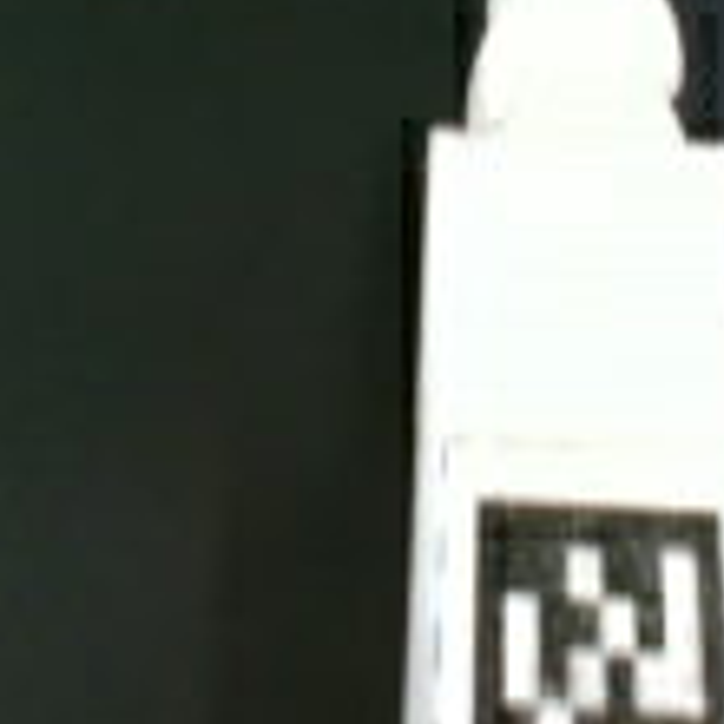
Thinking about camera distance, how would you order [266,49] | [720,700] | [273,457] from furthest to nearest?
1. [266,49]
2. [273,457]
3. [720,700]

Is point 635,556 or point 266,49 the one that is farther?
point 266,49

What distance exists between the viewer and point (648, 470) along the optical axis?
8.2 centimetres

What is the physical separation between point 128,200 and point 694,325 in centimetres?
7.6

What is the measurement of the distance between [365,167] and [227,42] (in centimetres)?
2.3

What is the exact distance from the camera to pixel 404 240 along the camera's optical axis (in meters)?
0.13

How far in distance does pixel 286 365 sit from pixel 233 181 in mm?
18

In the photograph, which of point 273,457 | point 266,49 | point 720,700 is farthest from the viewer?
point 266,49

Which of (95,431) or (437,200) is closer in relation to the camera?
(437,200)

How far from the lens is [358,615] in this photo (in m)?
0.11

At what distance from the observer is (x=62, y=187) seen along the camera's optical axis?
137mm

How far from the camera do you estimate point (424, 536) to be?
82 mm

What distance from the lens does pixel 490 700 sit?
77 millimetres

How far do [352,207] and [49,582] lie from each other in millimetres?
42

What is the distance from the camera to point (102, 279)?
0.13 metres

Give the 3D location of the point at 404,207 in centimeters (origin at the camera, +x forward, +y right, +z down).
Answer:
(13.2, 0.5, -1.1)

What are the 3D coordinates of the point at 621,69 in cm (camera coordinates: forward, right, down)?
(10.4, 2.6, -1.7)

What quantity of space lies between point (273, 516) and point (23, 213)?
0.136 ft

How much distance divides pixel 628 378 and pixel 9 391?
0.07 meters

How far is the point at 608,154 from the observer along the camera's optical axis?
9.4 centimetres

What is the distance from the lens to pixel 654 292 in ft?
0.29

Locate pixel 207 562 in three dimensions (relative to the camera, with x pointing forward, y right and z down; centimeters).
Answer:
(11.7, -1.7, 1.2)

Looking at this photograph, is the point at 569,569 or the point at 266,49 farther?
the point at 266,49
